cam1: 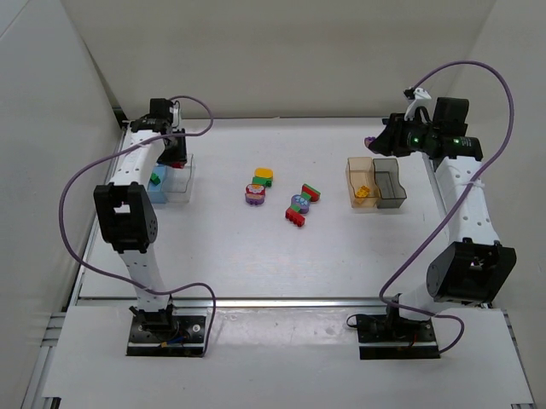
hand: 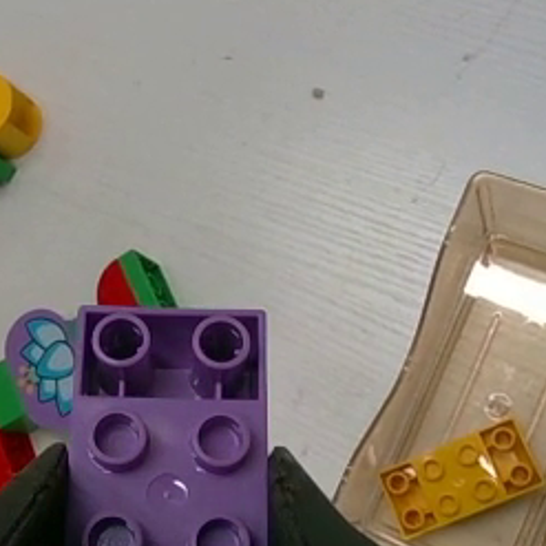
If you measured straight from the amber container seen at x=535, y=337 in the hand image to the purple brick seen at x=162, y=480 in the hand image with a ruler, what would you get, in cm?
29.7
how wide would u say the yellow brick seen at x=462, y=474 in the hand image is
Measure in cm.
3.2
